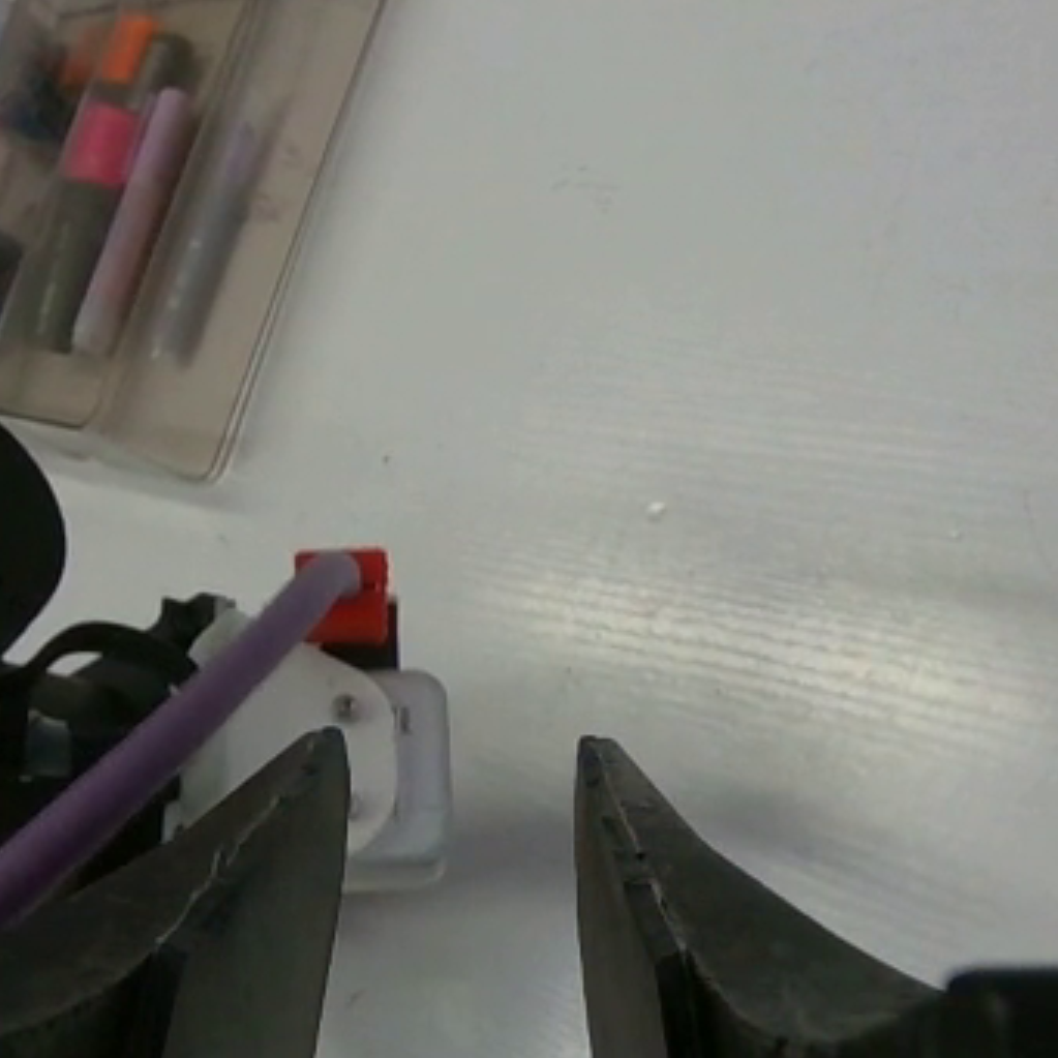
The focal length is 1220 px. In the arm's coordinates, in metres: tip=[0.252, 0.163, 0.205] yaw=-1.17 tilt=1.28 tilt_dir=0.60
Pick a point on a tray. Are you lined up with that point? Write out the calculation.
Tray: pixel (286, 224)
Spot straight below the gripper: (913, 903)
Offset right in the image ≈ -0.211 m
Offset up in the image ≈ 0.274 m
Image right, in the arm's axes = (cos(yaw), sin(yaw)) = (cos(-1.17), sin(-1.17)) = (0.390, -0.921)
Image up, in the arm's axes = (-sin(yaw), cos(yaw)) = (0.921, 0.390)
Move = offset right × image right + offset up × image up = -0.211 × (0.390, -0.921) + 0.274 × (0.921, 0.390) = (0.170, 0.301) m
Target = tip + move = (0.252, 0.163) + (0.170, 0.301) = (0.422, 0.464) m
Distance to move = √(0.170² + 0.301²) = 0.346 m
Lined up (within 0.02 m)? 0.346 ≥ 0.02, so no
